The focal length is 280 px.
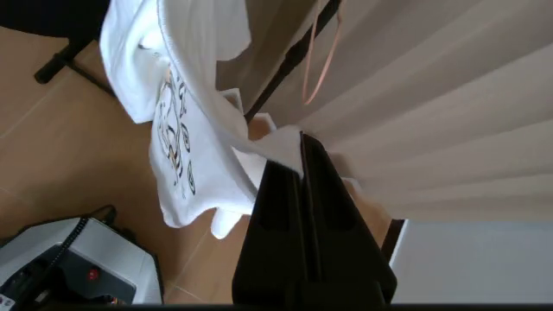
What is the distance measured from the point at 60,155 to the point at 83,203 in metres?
0.20

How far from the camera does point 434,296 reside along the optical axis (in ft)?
3.43

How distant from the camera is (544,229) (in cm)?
85.5

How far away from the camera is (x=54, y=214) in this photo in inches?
39.43

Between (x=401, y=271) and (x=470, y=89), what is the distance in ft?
2.91

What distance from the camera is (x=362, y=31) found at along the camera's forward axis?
0.70 metres

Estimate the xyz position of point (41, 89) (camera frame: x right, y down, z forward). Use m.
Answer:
(-0.900, -0.255, 1.056)

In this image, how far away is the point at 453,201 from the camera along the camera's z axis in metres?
1.09

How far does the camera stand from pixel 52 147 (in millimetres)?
1032

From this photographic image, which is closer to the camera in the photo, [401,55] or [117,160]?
[401,55]

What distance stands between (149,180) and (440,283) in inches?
47.51

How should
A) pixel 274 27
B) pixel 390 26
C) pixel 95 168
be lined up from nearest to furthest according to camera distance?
pixel 390 26 → pixel 274 27 → pixel 95 168

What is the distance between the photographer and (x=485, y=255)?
96.4 cm

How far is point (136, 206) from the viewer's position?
3.599 ft

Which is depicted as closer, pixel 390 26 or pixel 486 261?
pixel 390 26

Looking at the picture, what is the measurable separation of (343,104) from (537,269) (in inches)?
30.42

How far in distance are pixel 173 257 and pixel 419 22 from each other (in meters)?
1.13

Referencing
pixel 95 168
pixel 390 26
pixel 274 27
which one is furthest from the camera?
pixel 95 168

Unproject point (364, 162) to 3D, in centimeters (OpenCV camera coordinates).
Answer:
(39.7, 3.2, 124.7)

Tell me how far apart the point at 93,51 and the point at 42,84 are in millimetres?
231

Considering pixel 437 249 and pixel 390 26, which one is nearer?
pixel 390 26

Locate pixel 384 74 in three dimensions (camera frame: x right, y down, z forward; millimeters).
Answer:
(305, -228, 781)

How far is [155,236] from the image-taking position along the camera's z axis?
3.620ft
